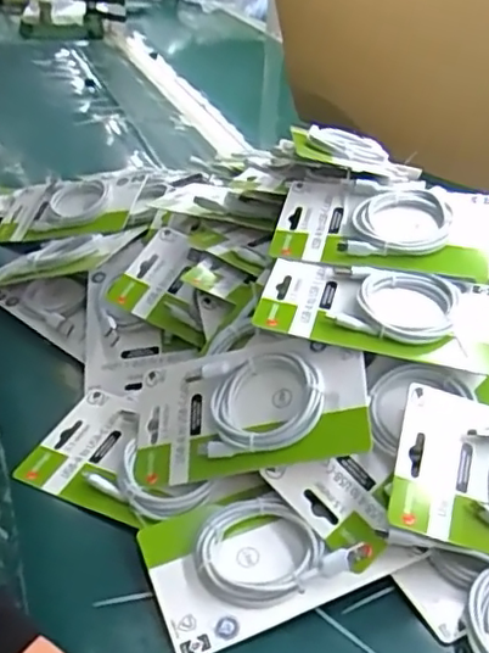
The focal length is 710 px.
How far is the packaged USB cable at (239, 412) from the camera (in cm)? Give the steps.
Edge pixels: (137, 428), (367, 386)
Physical size ~ 17.0 cm
Size in the image = sqrt((367 - 137)**2 + (428 - 386)**2) = 234 px
Depth = focal length * physical size / size in the image = 710 * 17.0 / 234 = 51.6 cm
